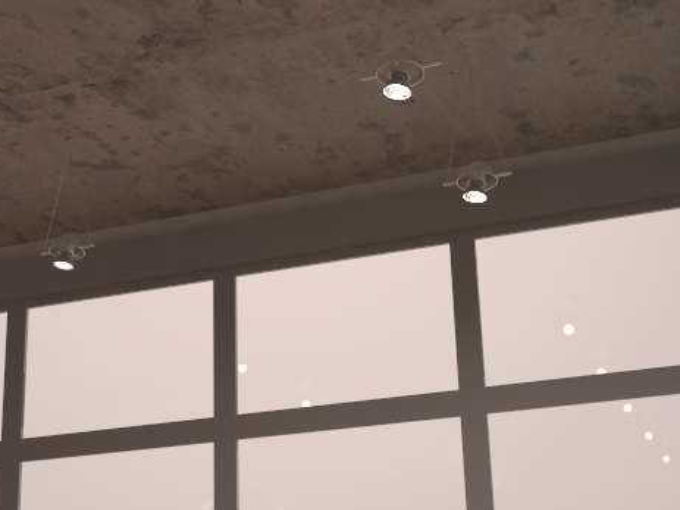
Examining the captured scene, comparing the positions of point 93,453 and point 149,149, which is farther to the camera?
point 93,453

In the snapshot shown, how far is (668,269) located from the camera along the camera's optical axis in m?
4.76

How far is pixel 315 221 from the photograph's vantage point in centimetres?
528

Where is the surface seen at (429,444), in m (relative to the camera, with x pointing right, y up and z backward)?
(0.33, -0.71, -4.87)

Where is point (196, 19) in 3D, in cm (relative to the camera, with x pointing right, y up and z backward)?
(-45, 73, -404)

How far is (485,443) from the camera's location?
15.7 ft

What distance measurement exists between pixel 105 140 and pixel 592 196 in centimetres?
184

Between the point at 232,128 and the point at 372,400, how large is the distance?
1170 mm

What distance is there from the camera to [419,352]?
4997 mm

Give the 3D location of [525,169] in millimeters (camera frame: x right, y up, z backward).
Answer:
(716, 329, -5087)

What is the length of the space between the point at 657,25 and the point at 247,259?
76.7 inches

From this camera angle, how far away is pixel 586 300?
4.83 m

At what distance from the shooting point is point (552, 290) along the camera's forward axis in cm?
489

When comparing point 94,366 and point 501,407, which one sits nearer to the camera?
point 501,407

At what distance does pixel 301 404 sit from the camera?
5.10 meters

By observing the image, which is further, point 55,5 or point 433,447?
point 433,447

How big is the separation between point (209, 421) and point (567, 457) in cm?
145

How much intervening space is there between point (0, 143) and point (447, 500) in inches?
83.8

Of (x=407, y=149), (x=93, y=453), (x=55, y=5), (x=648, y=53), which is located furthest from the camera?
(x=93, y=453)

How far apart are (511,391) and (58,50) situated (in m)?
2.04

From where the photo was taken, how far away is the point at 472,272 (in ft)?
16.5

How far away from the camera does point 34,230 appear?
5.67 meters

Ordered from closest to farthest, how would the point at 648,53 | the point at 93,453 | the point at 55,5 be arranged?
1. the point at 55,5
2. the point at 648,53
3. the point at 93,453
